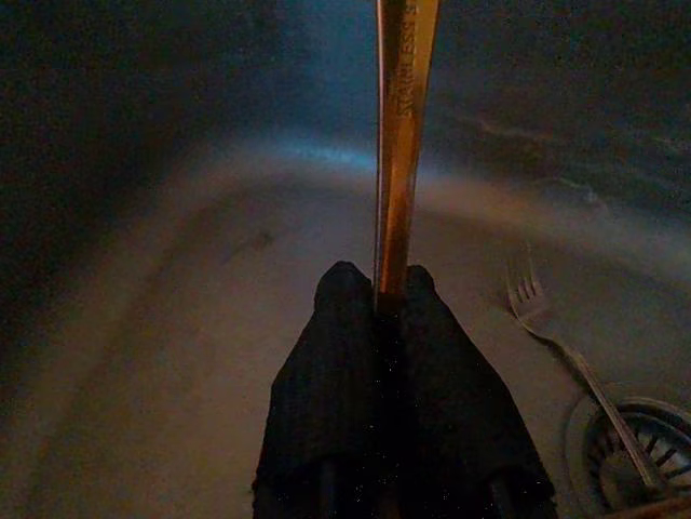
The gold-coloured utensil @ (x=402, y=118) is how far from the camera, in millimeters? 70 millimeters
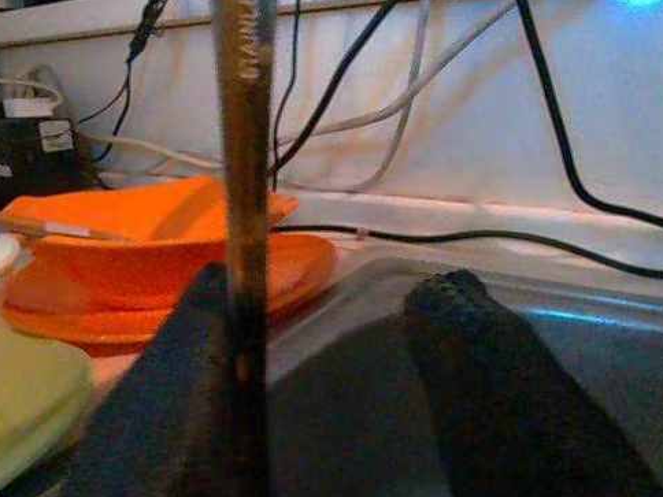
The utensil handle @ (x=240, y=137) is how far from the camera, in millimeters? 72 millimeters
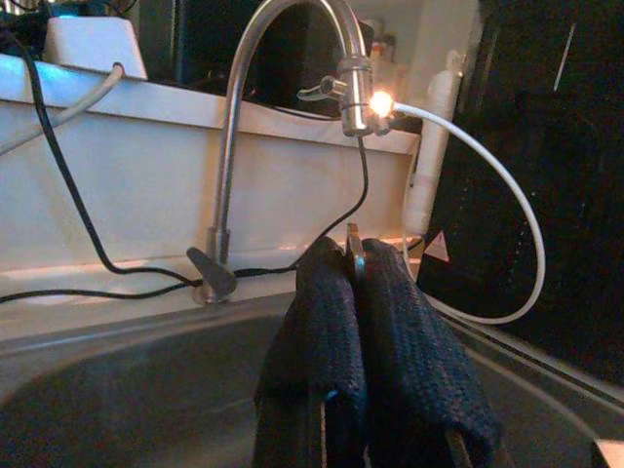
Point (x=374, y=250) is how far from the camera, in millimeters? 89 millimeters
